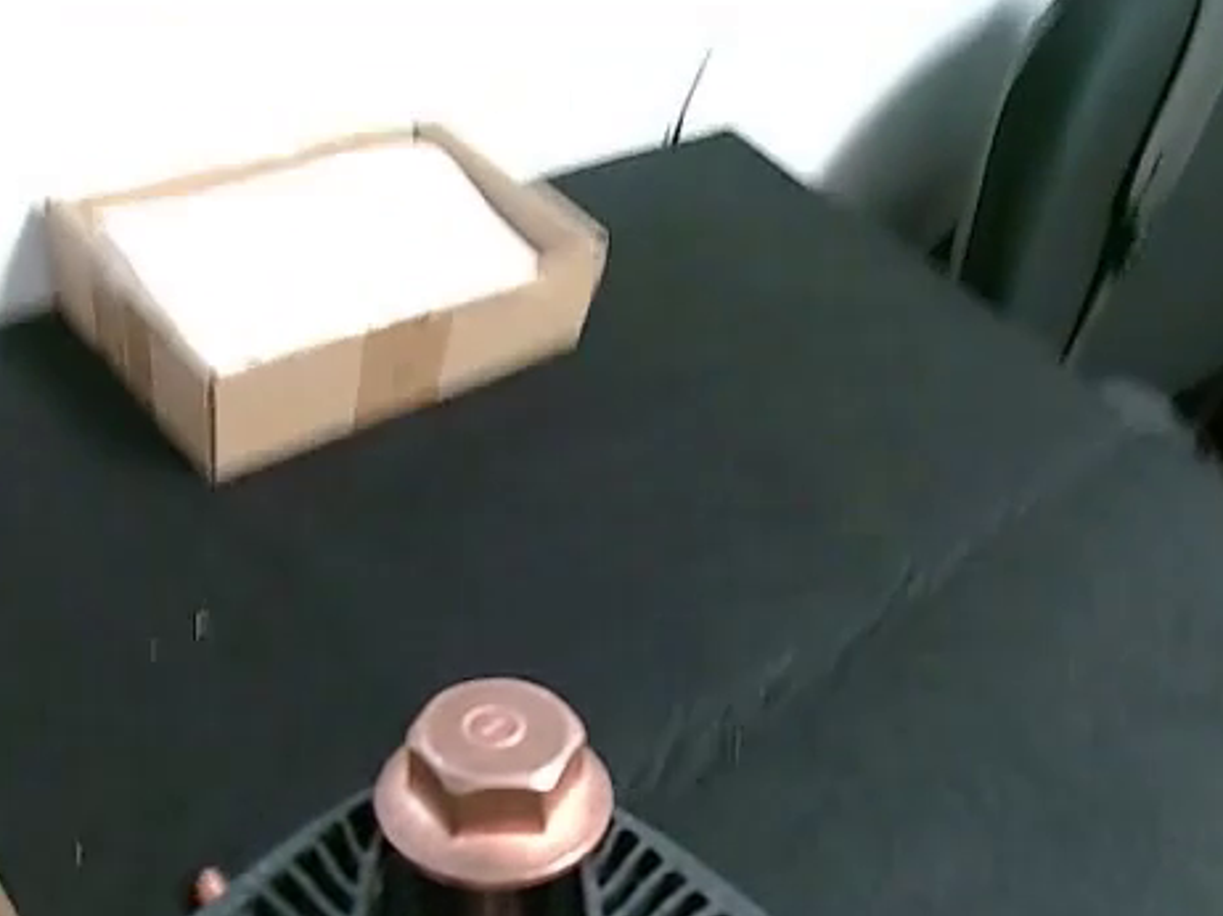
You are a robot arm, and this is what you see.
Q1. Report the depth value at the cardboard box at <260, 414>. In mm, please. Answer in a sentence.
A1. The camera sees the cardboard box at <260, 414> at a depth of 445 mm.

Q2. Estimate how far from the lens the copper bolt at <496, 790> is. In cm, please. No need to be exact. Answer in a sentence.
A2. Seen from the camera, the copper bolt at <496, 790> lies at a depth of 11 cm.

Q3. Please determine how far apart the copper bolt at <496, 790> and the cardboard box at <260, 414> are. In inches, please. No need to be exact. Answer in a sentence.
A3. The actual distance between the copper bolt at <496, 790> and the cardboard box at <260, 414> is close to 14 in.

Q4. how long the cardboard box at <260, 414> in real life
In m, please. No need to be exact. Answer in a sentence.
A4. The actual length of the cardboard box at <260, 414> is close to 0.22 m.

